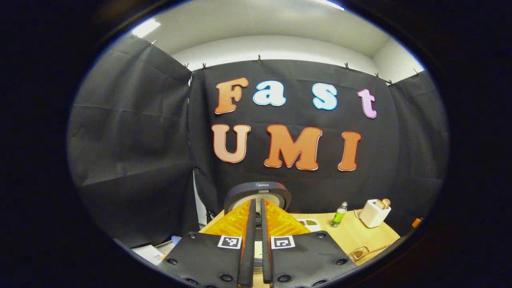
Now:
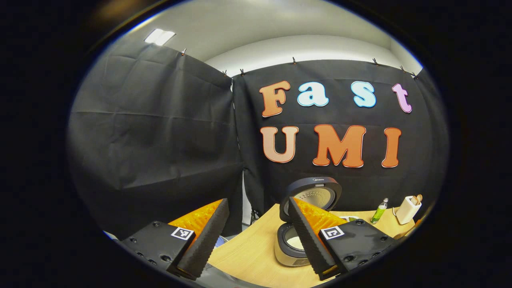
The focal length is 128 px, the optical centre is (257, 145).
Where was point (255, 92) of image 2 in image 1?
[212, 87]
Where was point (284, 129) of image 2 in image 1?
[235, 128]
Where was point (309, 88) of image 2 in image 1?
[268, 86]
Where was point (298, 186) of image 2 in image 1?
[239, 191]
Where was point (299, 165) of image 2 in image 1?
[250, 166]
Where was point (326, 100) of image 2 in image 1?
[283, 100]
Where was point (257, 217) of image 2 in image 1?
[212, 217]
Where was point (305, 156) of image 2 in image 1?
[256, 157]
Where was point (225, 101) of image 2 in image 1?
[180, 95]
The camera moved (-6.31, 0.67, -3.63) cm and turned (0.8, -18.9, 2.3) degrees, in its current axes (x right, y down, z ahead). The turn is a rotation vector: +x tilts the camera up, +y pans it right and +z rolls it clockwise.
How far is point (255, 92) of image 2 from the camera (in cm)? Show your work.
Same point in image 1: (212, 87)
Lens distortion: too large to triangulate
Depth ≈ 102.5 cm
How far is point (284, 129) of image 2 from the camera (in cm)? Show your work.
Same point in image 1: (235, 128)
Lens distortion: small
With the camera's turn undone = (235, 128) rotated by (-0.8, 18.9, -2.3) degrees = (277, 130)
Shift in x = 277 − 284 = -7 px, too small to triangulate
Depth ≈ 91.8 cm
